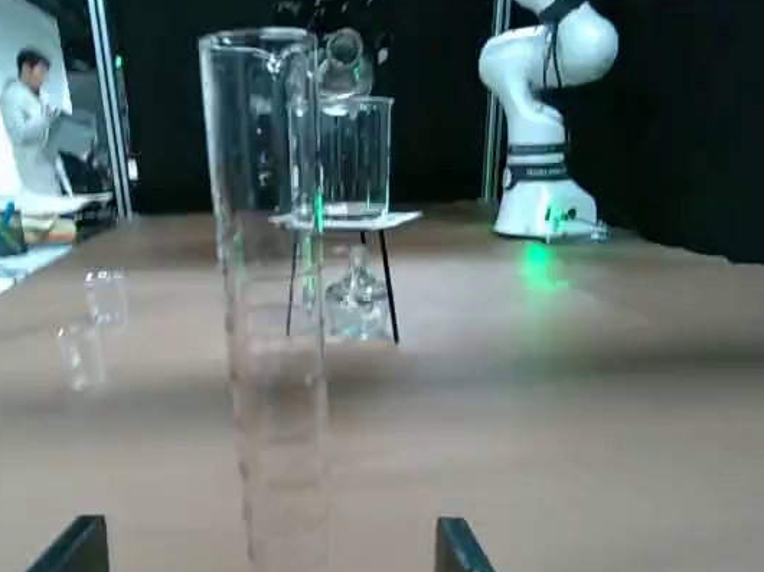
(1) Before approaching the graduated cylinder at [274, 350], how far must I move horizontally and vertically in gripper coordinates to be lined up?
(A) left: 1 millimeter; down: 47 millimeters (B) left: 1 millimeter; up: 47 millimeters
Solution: (B)
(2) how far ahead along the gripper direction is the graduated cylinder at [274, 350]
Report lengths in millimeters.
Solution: 15 millimeters.
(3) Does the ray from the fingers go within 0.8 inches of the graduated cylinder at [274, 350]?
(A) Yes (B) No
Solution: (B)
